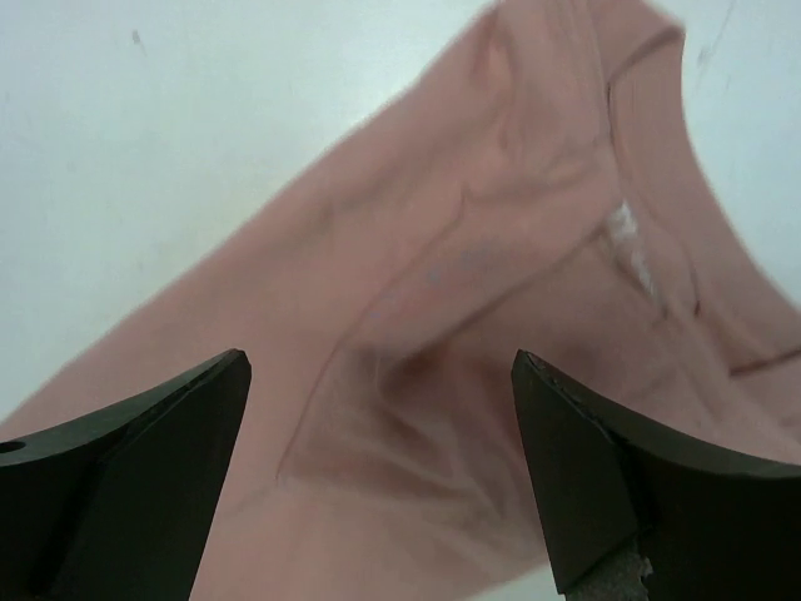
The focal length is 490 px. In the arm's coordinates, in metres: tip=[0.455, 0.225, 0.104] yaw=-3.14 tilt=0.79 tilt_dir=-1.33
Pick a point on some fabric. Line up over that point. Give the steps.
Fabric: at (523, 205)
Going straight down, the gripper lands at: (428, 323)
Gap right in the picture ≈ 0.041 m
Gap up in the picture ≈ 0.053 m
Picture right, in the arm's axes = (cos(yaw), sin(yaw)) = (cos(-3.14), sin(-3.14)) = (-1.000, -0.002)
Picture up, in the arm's axes = (-sin(yaw), cos(yaw)) = (0.002, -1.000)
Move = gap right × picture right + gap up × picture up = 0.041 × (-1.000, -0.002) + 0.053 × (0.002, -1.000) = (-0.041, -0.053) m
Goal = tip + move = (0.455, 0.225) + (-0.041, -0.053) = (0.414, 0.172) m
Length of the move = √((-0.041)² + (-0.053)²) = 0.067 m
Lined up before moving (within 0.02 m)? 0.067 ≥ 0.02, so no
